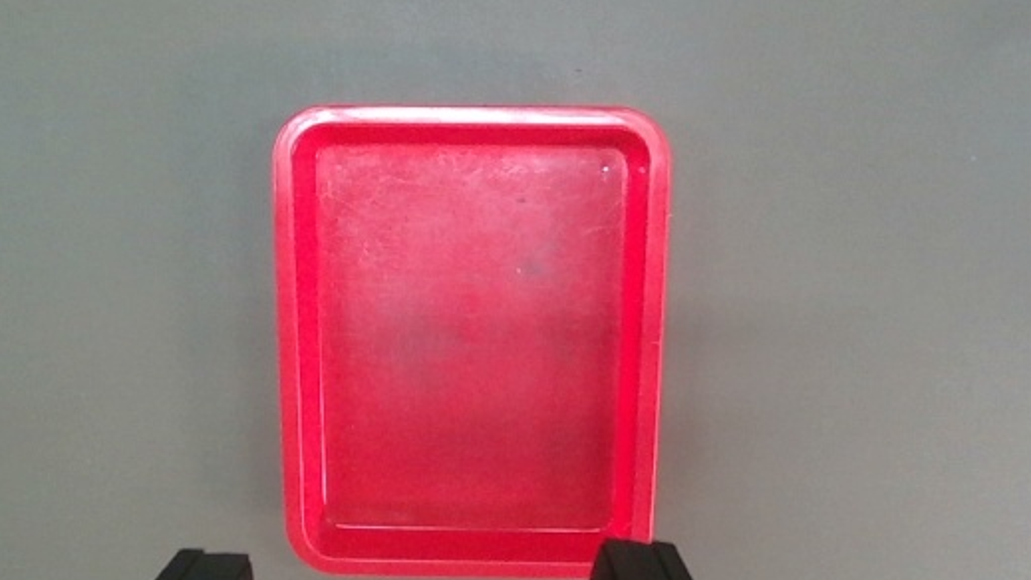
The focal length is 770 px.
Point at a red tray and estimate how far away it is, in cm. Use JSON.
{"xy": [473, 253], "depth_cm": 54.6}
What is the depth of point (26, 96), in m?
0.54
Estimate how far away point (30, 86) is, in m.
0.54
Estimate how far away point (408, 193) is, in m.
0.54
